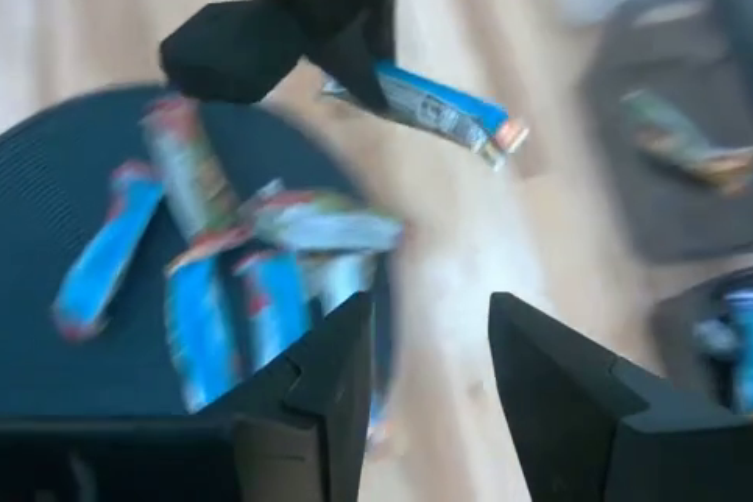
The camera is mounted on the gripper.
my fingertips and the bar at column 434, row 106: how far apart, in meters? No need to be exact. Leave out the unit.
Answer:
0.19
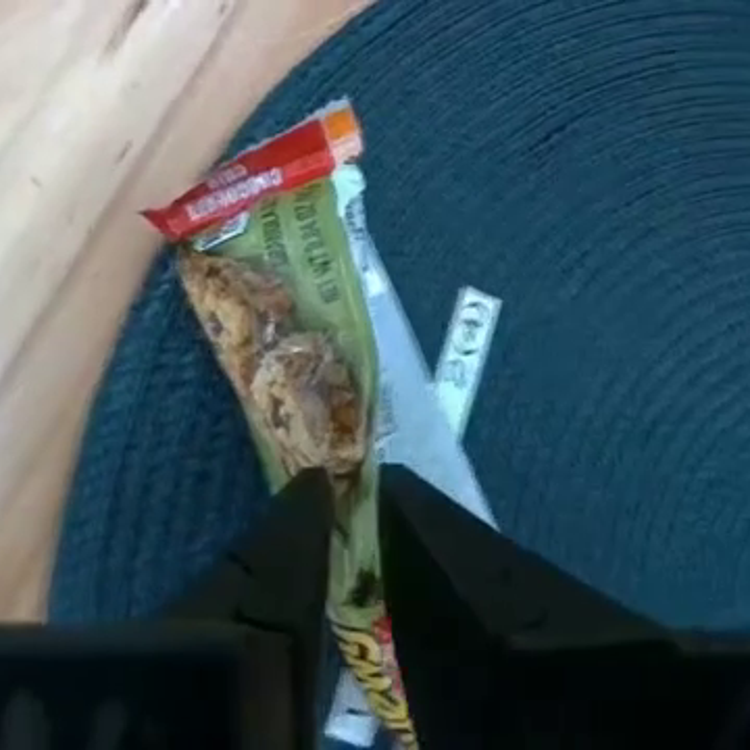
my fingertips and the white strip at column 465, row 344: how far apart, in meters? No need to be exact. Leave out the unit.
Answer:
0.05
